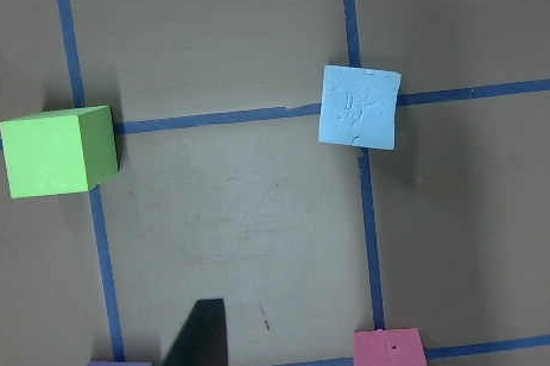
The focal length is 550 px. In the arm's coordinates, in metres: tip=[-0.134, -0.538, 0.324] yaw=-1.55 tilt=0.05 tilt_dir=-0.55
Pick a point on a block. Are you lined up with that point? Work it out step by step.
Block: at (61, 150)
Where the gripper would land: (354, 150)
Offset right in the image: about -0.225 m
Offset up in the image: about 0.014 m
Image right, in the arm's axes = (cos(yaw), sin(yaw)) = (cos(-1.55), sin(-1.55)) = (0.021, -1.000)
Image up, in the arm's axes = (-sin(yaw), cos(yaw)) = (1.000, 0.021)
Move = offset right * image right + offset up * image up = -0.225 * (0.021, -1.000) + 0.014 * (1.000, 0.021) = (0.009, 0.225) m
Goal = tip + move = (-0.134, -0.538) + (0.009, 0.225) = (-0.125, -0.313) m
Distance to move = sqrt(0.009^2 + 0.225^2) = 0.225 m
Lined up (within 0.02 m)? 0.225 >= 0.02, so no
